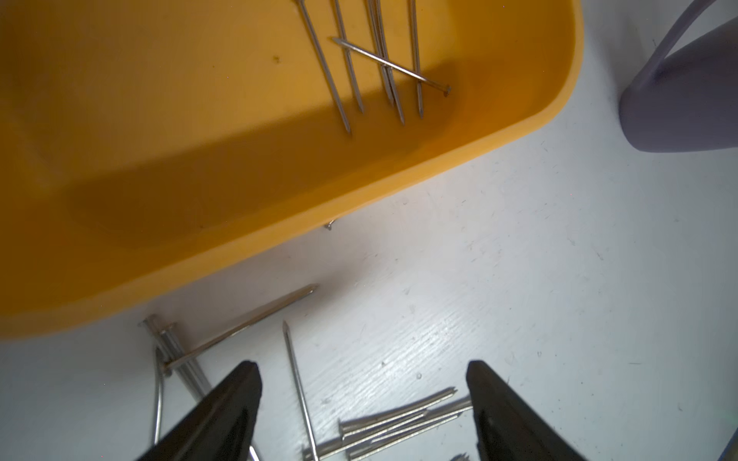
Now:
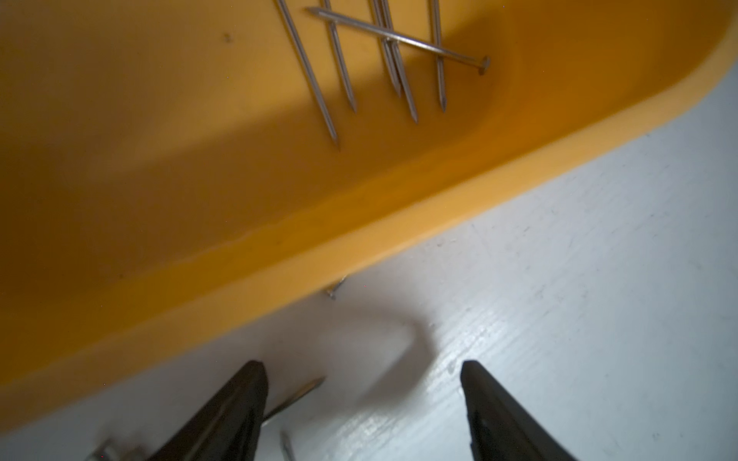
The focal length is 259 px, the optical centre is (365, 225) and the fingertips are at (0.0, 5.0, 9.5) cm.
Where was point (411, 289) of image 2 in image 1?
[383, 231]
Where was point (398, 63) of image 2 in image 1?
[392, 83]
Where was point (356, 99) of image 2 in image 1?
[363, 105]
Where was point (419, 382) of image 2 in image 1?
[383, 296]
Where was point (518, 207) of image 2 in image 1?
[459, 186]
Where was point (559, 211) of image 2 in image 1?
[486, 192]
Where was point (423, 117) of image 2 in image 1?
[408, 121]
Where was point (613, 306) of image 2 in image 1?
[517, 262]
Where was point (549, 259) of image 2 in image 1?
[477, 224]
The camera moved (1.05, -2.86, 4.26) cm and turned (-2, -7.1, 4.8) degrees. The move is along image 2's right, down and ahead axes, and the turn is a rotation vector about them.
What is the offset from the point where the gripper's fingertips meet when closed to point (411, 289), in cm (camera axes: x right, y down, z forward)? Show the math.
Match in image 1: (383, 231)
Lens distortion: small
With the camera's turn undone = (383, 231) rotated by (2, 7.1, -4.8) degrees = (416, 219)
Disparity in y = 219 - 289 = -70 px
Pixels from centre = 219 - 225 = -6 px
Depth = (focal length × move down - pixels from centre × move ahead) / disparity = (259 × (-2.86) - (-6) × 4.26) / (-70) = (-740.74 - (-25.56)) / (-70) = -715.18 / (-70) = 10.2 cm
Right of the camera ≈ 1.8 cm
Down from the camera ≈ 2.3 cm
From the fingertips = (right, down, depth) - fingertips = (1.8, 2.3, 10.2) - (0.0, 5.0, 9.5) = (1.8, -2.7, 0.7) cm
If I closed now, would that point be between the fingertips? no
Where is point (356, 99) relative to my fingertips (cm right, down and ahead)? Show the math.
Match in image 1: (363, 105)
Lens distortion: small, but non-square pixels can throw off triangulation
Estimated depth ≈ 10.3 cm
Right of the camera ≈ -0.4 cm
Down from the camera ≈ -4.7 cm
From the fingertips = (right, down, depth) - fingertips = (-0.4, -4.7, 10.3) - (0.0, 5.0, 9.5) = (-0.4, -9.7, 0.8) cm
If I closed now, would that point be between the fingertips? no
